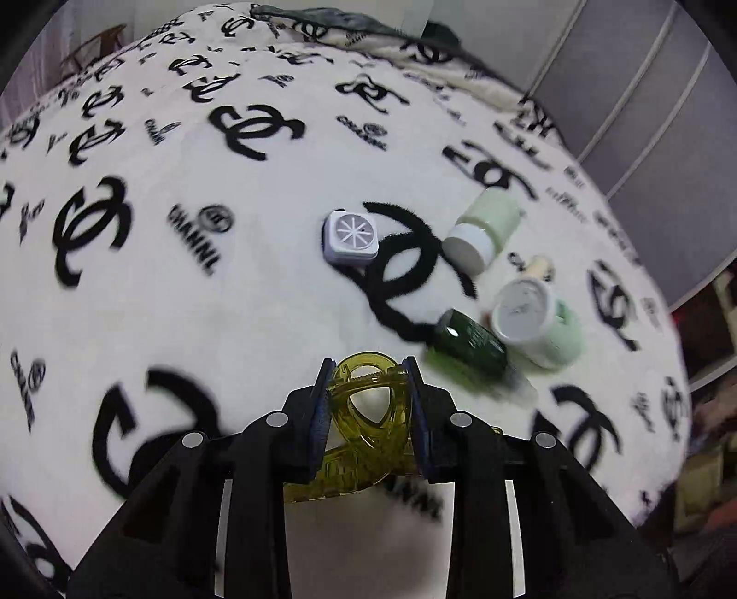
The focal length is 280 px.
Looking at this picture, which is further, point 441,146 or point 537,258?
point 441,146

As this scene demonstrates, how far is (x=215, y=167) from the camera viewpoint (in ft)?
0.624

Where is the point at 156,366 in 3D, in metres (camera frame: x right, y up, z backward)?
(-0.113, -0.035, -0.114)

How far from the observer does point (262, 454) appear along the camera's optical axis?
63mm

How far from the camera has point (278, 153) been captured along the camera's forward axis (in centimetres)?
21.2

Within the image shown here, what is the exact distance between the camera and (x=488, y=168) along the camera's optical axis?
0.925ft

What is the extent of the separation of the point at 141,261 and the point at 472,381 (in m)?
0.224

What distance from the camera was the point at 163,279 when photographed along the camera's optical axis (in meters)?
0.138

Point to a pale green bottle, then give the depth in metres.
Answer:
(484, 231), 0.185 metres

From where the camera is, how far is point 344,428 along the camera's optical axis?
11.1 cm

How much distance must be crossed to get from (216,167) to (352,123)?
150 mm

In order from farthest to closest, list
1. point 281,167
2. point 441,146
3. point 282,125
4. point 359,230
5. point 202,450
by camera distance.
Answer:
point 441,146, point 282,125, point 281,167, point 359,230, point 202,450

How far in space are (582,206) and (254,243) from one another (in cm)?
43.6

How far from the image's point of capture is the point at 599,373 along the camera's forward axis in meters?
0.187

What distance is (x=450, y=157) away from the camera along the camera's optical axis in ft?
0.892

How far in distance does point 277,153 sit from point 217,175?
5.6 cm

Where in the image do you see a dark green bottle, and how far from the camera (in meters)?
[470, 343], 0.152 meters

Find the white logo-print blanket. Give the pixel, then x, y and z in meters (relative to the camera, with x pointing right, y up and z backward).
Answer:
(207, 300), at (-0.092, 0.000, -0.141)

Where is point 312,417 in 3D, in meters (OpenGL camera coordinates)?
(-0.018, -0.037, -0.082)

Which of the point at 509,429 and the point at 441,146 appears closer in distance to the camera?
the point at 509,429

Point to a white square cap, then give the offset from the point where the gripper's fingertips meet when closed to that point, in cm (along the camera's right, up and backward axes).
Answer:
(351, 237), offset (-1.1, 7.1, -3.5)

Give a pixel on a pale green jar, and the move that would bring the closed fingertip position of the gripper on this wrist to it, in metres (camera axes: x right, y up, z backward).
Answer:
[530, 318], offset (0.096, 0.023, -0.020)
